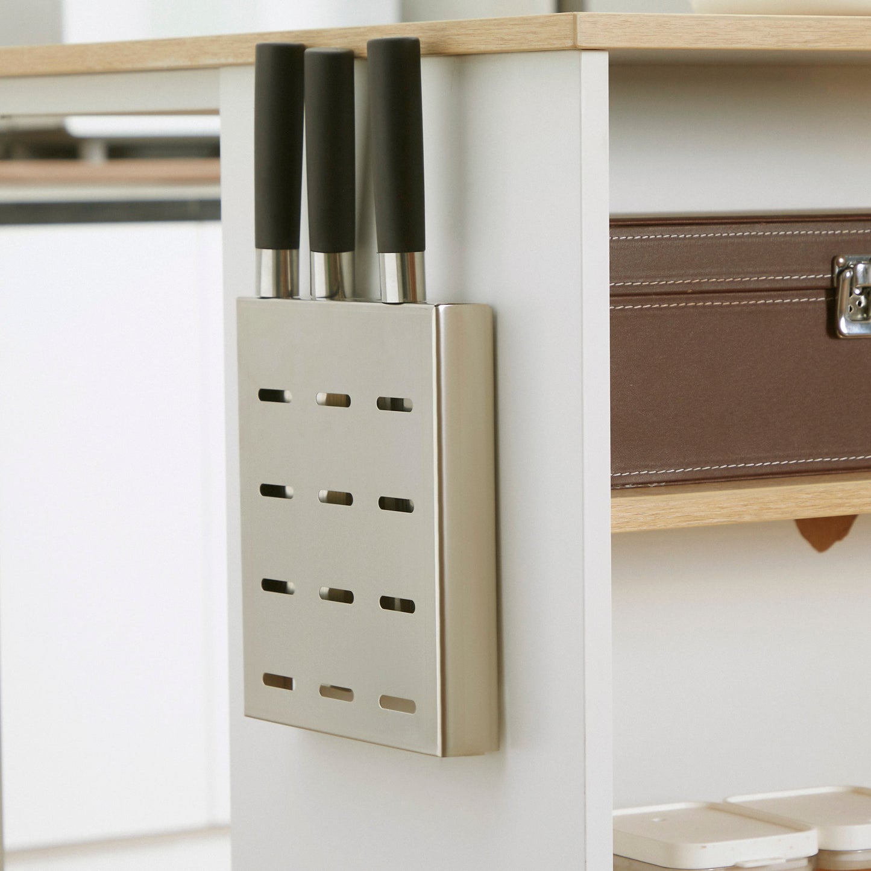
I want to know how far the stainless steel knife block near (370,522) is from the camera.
38.2 inches.
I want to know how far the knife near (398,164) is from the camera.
37.4 inches.
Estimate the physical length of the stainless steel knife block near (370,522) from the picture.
8.6 inches.
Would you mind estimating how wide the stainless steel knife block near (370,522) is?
4.8 inches.
